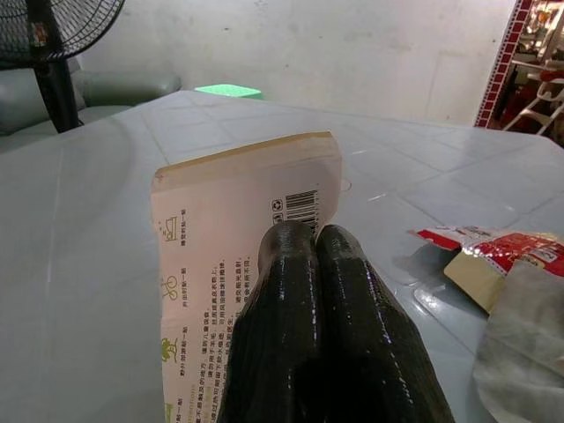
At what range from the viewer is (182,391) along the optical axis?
0.428ft

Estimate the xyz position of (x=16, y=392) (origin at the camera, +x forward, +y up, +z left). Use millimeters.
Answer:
(169, -86, 126)

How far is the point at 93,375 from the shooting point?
17.8 centimetres

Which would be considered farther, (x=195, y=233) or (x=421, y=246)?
(x=421, y=246)

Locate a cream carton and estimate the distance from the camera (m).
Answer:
(239,212), 0.124 m

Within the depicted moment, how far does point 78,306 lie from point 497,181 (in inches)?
19.11

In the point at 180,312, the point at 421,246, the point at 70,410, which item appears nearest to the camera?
the point at 180,312

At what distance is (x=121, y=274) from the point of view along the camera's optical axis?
0.25 meters

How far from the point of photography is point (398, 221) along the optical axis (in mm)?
348

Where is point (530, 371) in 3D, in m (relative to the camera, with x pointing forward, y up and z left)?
(0.202, -0.091, -0.140)

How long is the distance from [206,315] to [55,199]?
0.28 metres

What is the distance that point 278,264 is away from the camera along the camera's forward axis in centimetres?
7.1

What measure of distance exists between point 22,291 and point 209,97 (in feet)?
2.05

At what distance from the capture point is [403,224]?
0.34 meters

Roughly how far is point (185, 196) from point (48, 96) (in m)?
0.80

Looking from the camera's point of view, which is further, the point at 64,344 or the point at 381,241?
the point at 381,241

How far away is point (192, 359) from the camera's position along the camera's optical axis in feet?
0.43

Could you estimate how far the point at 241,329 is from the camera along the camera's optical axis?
0.07 meters
